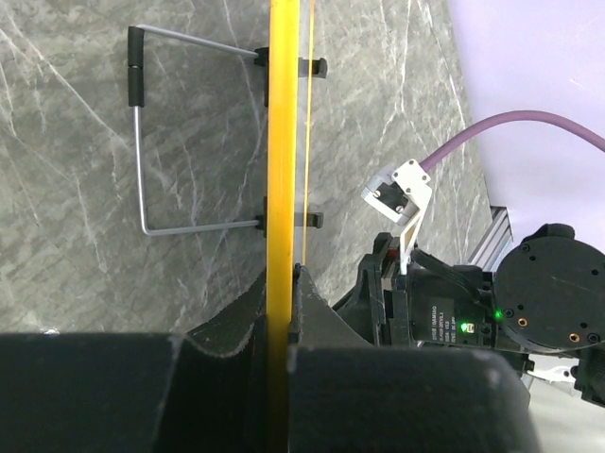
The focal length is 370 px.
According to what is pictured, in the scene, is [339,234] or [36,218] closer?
[36,218]

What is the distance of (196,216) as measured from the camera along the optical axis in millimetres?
315

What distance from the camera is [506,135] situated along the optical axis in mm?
658

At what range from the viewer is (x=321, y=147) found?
40.2 centimetres

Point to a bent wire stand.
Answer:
[136, 75]

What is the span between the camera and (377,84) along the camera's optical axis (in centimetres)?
45.4

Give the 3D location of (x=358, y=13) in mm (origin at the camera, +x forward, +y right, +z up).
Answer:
(420, 66, 247)

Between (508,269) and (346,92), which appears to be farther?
(346,92)

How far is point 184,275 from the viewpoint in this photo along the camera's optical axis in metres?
0.313

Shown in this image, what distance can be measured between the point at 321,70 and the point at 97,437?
399 mm

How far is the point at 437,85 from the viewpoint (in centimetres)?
54.1

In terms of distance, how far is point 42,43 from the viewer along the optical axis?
9.19 inches

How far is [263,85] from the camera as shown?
0.346m

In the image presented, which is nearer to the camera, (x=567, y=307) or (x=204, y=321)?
(x=567, y=307)

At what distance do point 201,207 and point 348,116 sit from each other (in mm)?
208

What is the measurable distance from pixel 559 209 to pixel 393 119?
43.4 cm

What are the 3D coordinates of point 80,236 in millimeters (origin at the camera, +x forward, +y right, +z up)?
(258, -155, -5)

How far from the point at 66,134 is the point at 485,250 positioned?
702 mm
